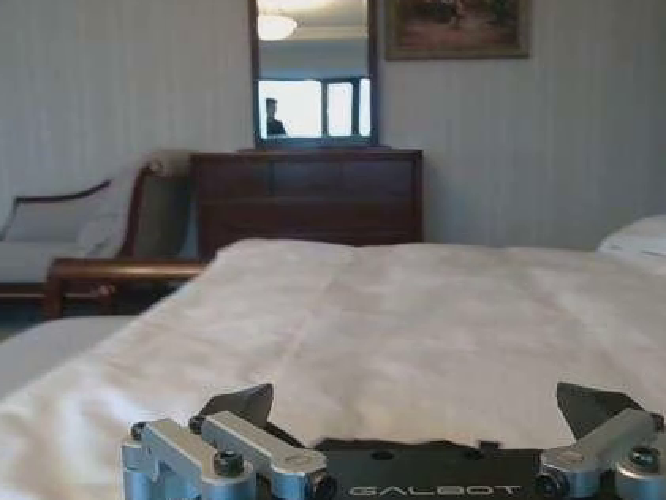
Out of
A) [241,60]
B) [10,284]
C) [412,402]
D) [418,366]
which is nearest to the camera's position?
[412,402]

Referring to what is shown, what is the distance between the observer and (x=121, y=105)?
142.47 inches

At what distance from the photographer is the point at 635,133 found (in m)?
3.387

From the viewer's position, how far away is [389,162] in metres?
3.078

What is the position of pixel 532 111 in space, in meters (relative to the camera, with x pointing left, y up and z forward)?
(-1.120, 0.777, 3.427)

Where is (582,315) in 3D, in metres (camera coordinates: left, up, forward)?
(-0.361, -0.095, 0.874)

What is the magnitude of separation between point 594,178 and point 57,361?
9.868ft

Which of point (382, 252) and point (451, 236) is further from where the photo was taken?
point (451, 236)

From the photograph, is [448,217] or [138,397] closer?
[138,397]

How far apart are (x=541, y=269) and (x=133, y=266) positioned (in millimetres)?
1105

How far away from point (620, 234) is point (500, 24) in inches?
83.97

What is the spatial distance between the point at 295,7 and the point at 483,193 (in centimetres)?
146.3

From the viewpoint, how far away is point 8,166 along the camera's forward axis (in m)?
3.726

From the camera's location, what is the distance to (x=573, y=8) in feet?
10.926

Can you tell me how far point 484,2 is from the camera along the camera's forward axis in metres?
3.363

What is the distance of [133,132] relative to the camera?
143.09 inches

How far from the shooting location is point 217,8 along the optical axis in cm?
349.7

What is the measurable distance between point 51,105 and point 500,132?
2.543m

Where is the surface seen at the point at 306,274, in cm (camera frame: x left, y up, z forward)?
(5.0, -4.8, 121.8)

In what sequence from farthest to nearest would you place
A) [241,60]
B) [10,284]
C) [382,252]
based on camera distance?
[241,60] → [10,284] → [382,252]

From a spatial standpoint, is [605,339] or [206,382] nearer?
[206,382]

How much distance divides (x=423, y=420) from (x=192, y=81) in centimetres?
331.0

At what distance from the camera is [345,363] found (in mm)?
719
